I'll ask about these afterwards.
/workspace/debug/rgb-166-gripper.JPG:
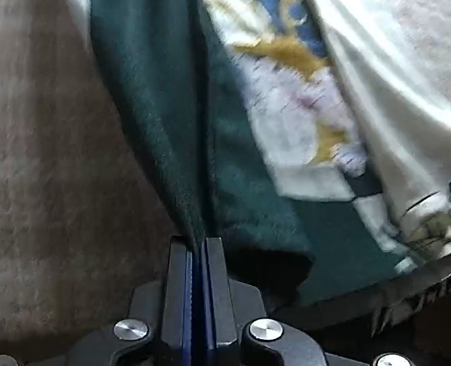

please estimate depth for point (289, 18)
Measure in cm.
That's 24.4 cm.

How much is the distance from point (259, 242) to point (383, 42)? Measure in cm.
Straight line: 19.2 cm.

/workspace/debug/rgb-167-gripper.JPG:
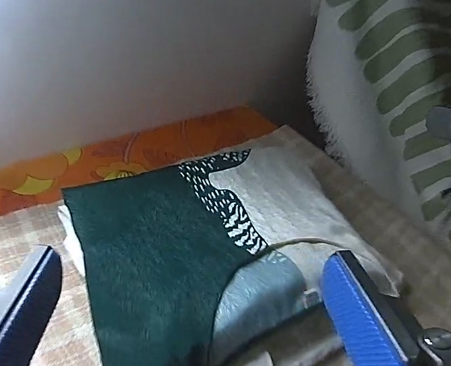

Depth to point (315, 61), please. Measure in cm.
56.9 cm.

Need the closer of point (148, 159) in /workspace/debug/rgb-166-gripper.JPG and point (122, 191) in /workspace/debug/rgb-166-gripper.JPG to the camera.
Point (148, 159) in /workspace/debug/rgb-166-gripper.JPG is nearer.

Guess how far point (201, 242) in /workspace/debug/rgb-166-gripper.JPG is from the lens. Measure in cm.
Its depth is about 11.6 cm.

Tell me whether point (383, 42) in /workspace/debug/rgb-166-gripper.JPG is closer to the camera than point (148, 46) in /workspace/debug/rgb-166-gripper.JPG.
No.

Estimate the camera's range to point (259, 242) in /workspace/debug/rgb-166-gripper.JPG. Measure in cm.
14.2 cm from the camera.

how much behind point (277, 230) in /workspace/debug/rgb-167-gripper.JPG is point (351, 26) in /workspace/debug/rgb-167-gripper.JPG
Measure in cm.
Approximately 12.9 cm.

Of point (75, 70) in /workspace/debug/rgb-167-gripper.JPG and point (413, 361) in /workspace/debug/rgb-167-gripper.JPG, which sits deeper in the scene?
Point (75, 70) in /workspace/debug/rgb-167-gripper.JPG, it's more distant.

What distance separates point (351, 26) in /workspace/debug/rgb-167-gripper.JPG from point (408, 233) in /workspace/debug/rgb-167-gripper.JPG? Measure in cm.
About 28.7 cm apart.

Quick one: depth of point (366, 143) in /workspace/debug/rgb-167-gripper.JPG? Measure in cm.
55.9 cm from the camera.

